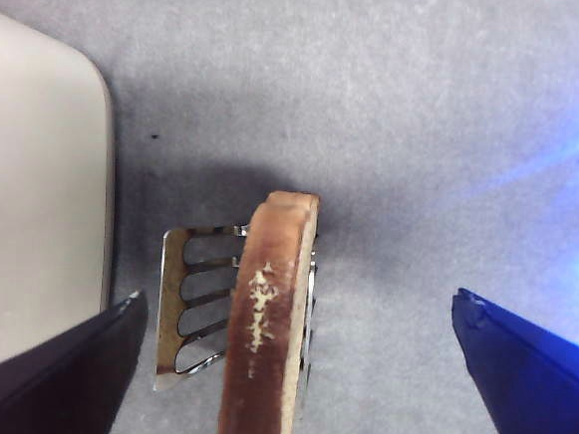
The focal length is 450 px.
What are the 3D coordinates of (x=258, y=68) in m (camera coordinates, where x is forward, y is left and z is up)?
(0.272, 0.018, 0.089)

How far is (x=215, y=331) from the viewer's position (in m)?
0.280

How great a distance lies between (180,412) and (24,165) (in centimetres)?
17.6

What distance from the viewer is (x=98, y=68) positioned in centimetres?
29.9

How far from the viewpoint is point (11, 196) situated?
0.206 meters

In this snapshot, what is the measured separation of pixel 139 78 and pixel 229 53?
0.206 feet

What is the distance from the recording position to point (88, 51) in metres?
0.300

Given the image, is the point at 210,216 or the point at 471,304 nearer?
the point at 471,304

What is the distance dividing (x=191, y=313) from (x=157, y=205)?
0.235 ft

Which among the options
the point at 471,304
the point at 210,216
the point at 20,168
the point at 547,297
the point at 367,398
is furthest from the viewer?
the point at 210,216

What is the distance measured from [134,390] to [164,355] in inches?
3.74

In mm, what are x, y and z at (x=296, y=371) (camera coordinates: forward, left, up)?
(159, -2, -54)

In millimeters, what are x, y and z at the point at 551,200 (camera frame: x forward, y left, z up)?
(233, -136, 9)

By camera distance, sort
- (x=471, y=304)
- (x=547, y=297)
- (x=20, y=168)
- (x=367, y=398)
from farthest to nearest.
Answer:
(x=367, y=398)
(x=547, y=297)
(x=20, y=168)
(x=471, y=304)

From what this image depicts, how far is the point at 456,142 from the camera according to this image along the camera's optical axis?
244mm

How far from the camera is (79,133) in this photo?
24.8 cm

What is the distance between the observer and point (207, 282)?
11.06 inches

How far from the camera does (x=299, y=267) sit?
0.436 feet

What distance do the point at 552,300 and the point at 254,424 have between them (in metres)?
0.185

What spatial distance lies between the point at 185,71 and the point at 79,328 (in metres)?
0.212

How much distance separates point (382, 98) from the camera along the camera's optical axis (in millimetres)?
253

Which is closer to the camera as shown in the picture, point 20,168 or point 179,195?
point 20,168

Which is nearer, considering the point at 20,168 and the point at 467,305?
the point at 467,305
